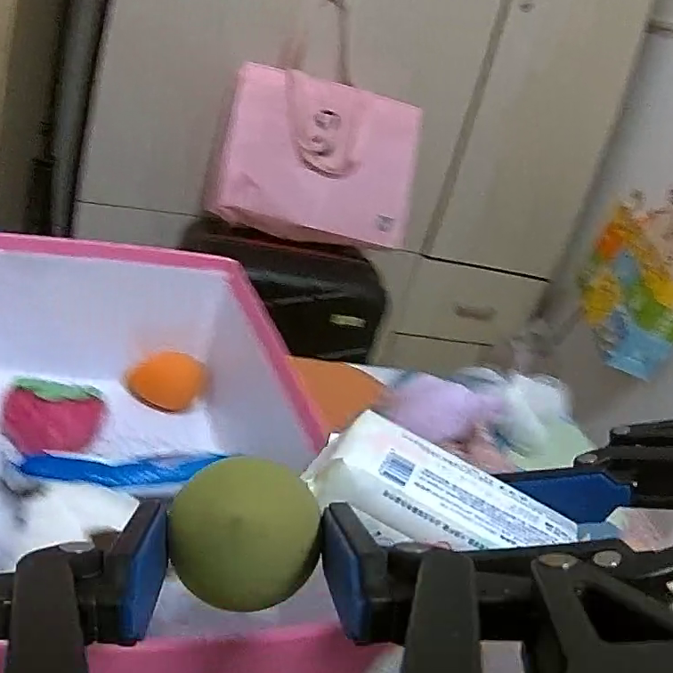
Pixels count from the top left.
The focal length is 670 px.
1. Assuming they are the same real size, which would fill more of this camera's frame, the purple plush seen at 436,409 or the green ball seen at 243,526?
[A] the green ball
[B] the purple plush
A
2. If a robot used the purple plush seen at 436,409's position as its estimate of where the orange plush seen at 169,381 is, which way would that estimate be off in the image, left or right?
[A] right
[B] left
A
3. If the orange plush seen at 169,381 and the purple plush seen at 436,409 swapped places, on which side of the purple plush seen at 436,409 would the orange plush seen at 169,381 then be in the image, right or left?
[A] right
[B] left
A
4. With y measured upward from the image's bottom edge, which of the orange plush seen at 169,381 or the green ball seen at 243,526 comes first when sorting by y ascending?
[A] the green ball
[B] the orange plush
A
